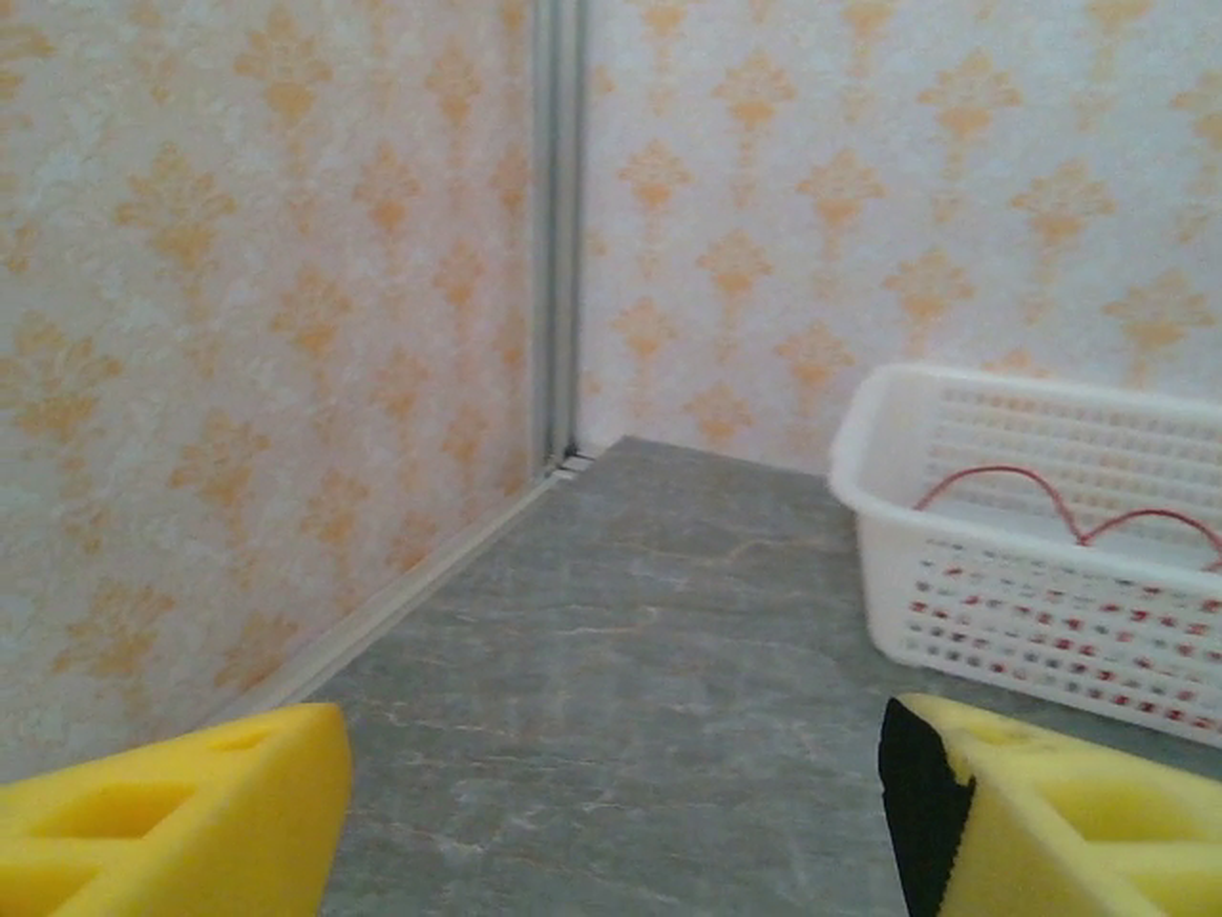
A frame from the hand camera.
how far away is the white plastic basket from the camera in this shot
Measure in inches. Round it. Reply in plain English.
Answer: Looking through the camera, the white plastic basket is about 13 inches away.
